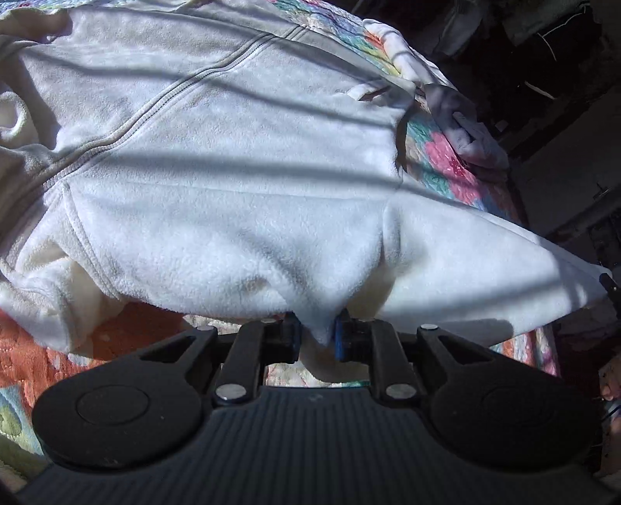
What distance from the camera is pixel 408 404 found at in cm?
5.6

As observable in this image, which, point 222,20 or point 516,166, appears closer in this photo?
point 222,20

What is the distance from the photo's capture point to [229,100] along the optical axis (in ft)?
0.82

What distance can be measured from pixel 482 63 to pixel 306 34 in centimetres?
137.7

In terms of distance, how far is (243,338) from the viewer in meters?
0.09

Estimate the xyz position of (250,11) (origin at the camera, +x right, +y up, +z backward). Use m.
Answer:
(-0.105, 0.383, -0.365)

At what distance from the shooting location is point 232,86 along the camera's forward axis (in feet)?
0.86

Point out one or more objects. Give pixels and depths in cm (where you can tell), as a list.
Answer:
- white fleece zip jacket (233, 175)
- floral quilt (439, 155): 47.3 cm

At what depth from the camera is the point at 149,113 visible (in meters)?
0.20

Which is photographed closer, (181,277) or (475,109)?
(181,277)

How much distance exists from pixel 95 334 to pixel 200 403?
14.2 cm

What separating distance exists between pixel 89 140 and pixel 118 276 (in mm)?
116

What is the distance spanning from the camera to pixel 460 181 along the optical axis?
469mm

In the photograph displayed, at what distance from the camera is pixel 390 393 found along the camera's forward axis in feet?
0.19

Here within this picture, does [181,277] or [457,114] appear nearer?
[181,277]

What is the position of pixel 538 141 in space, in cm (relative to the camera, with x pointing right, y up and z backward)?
(247.6, 107.0, -231.5)

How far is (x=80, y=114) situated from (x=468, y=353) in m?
0.30

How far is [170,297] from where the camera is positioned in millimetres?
129
